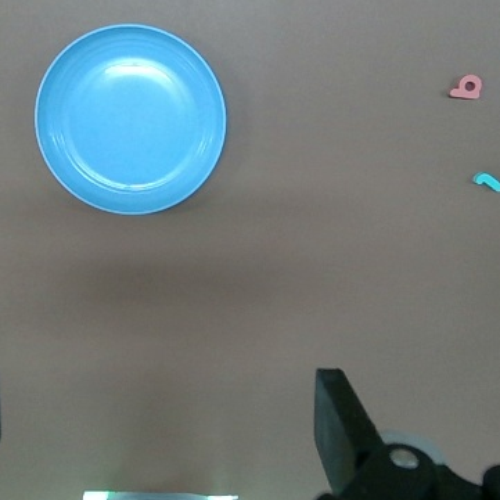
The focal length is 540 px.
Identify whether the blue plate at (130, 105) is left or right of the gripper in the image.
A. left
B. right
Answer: A
